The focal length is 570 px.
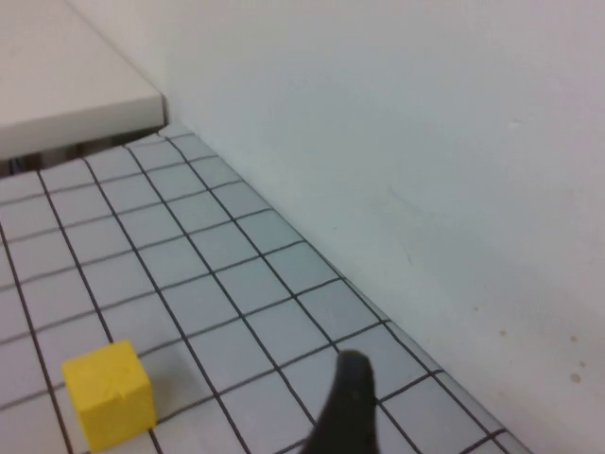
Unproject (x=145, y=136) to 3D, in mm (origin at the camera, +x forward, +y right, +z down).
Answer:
(604, -158, -103)

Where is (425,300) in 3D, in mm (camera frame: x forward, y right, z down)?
(349, 80, 41)

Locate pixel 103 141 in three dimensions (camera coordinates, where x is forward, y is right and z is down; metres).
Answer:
(0.578, -0.193, -0.093)

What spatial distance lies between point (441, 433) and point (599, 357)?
0.102 metres

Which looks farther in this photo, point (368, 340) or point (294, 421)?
point (368, 340)

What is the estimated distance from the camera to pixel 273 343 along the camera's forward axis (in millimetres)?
357

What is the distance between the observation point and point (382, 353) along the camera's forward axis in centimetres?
36.4

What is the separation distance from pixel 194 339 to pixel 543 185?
217mm

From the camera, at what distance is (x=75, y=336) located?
352 millimetres

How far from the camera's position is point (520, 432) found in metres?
0.323

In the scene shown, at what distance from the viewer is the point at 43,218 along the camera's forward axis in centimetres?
43.9

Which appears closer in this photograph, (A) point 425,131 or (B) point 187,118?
(A) point 425,131

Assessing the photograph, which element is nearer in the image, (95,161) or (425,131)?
(425,131)

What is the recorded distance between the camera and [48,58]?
643mm

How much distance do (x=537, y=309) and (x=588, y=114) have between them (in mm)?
101

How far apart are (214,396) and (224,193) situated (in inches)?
8.03

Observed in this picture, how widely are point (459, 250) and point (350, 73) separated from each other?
0.389 feet

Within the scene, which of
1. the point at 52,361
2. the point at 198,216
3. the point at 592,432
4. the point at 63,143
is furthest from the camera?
the point at 63,143

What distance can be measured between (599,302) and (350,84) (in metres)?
0.176

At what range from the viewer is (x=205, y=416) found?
1.033 feet

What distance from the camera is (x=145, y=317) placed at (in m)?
0.367

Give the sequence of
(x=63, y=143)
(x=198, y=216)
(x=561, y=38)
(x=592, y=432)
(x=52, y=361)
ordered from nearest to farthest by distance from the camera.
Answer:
(x=561, y=38) < (x=592, y=432) < (x=52, y=361) < (x=198, y=216) < (x=63, y=143)

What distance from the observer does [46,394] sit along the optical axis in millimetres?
322
